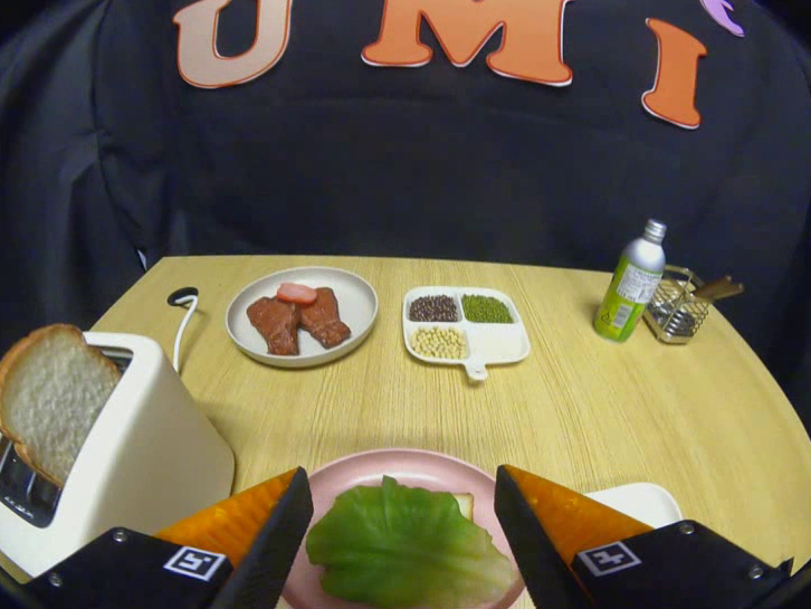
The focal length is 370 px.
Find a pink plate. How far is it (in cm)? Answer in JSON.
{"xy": [426, 469], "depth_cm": 28.8}
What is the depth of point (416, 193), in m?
0.662
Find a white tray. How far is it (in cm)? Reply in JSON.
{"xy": [496, 341], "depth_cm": 45.6}
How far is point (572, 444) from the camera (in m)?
0.335
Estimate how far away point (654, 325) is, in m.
0.498
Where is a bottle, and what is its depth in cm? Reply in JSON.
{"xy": [640, 265], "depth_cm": 40.3}
